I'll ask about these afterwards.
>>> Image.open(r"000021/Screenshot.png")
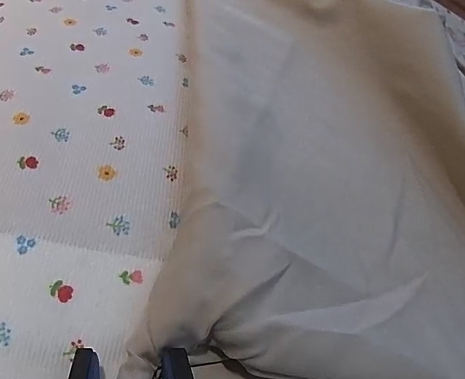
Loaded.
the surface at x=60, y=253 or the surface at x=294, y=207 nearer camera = the surface at x=60, y=253
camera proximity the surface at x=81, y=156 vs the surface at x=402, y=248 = the surface at x=81, y=156
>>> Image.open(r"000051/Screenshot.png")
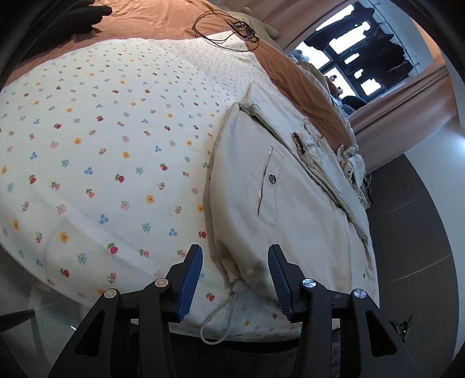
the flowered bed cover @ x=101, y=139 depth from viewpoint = 113 millimeters
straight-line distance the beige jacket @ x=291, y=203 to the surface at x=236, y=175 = 107 millimeters
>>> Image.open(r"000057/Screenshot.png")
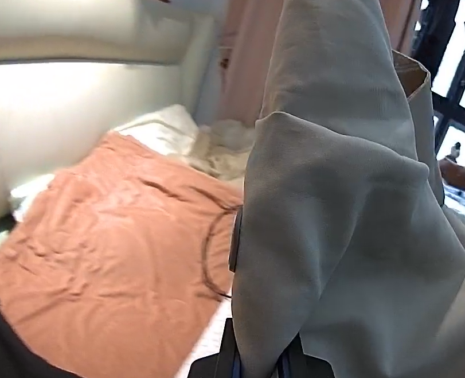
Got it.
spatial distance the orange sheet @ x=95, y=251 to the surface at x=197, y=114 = 1181 millimeters
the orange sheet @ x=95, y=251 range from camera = 739 millimeters
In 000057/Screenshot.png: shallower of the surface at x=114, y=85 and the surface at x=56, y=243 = the surface at x=56, y=243
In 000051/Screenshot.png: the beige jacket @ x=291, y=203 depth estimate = 262 millimeters
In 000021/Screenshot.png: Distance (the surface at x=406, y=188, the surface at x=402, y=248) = 42 millimeters
